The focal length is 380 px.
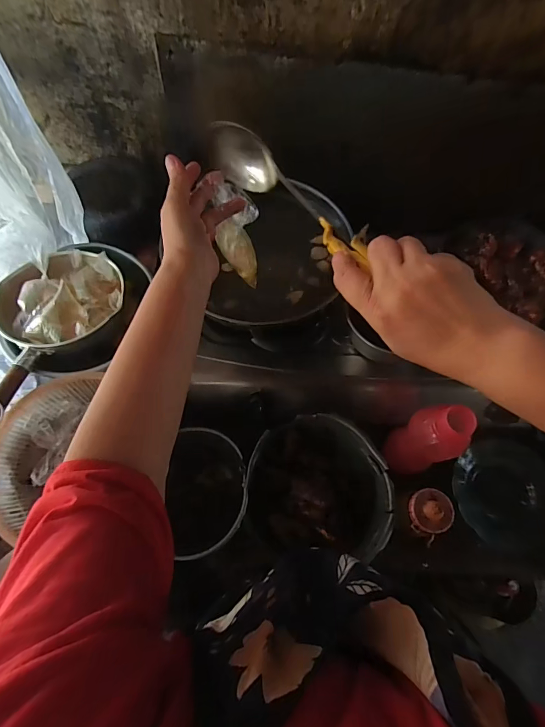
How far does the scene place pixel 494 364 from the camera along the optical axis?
0.256 m

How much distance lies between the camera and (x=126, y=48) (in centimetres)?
63.3

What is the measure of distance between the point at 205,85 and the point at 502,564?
0.951 metres

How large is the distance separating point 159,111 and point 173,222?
479 millimetres

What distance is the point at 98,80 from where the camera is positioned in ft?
2.241

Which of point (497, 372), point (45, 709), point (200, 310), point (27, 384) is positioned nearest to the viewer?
point (45, 709)

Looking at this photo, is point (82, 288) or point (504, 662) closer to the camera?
point (82, 288)

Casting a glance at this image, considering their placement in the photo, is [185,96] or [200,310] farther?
[185,96]

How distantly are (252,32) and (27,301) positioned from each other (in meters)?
0.527

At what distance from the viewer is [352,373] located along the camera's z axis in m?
0.705

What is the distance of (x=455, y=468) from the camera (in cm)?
64.6

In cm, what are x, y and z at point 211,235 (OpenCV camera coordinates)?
(-7.4, -15.5, 47.0)

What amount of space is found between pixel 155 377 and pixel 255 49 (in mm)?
575

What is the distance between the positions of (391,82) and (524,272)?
0.391 m

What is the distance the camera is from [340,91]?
64.9cm

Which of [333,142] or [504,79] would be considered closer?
[504,79]

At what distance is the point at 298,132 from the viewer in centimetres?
70.5

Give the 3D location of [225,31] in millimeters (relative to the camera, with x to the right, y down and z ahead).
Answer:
(-72, -508, 596)

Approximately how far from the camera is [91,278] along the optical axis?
0.588 meters

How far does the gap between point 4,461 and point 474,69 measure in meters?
0.871

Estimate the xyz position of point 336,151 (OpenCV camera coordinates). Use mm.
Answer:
(122, -401, 731)

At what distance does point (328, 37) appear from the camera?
581 mm

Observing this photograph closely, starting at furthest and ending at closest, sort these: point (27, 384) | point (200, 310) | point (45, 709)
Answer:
point (27, 384) > point (200, 310) > point (45, 709)
